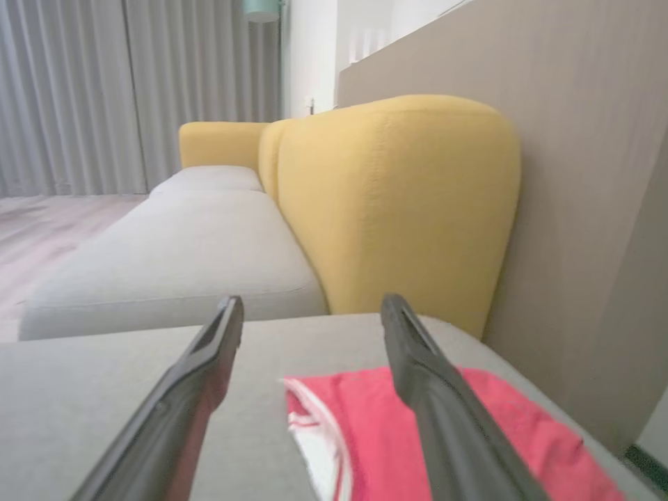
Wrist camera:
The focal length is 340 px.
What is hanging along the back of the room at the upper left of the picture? Those are long grey curtains.
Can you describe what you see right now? I see a grey sofa with a yellow backrest beside a wall, with a red and white cloth lying on the seat in front of my gripper and grey curtains in the background.
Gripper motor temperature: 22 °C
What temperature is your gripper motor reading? 22 °C
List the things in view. Sofa, red and white cloth, curtains, wall, floor, gripper fingers
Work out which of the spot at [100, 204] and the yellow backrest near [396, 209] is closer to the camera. The yellow backrest near [396, 209].
